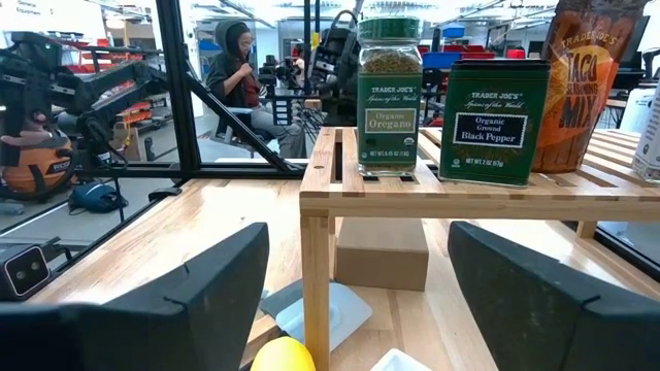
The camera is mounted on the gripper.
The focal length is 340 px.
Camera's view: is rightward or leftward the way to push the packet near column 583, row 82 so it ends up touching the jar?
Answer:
leftward
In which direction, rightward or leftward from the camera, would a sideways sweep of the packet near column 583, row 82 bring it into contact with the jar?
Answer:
leftward
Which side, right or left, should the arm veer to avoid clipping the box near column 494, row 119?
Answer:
left
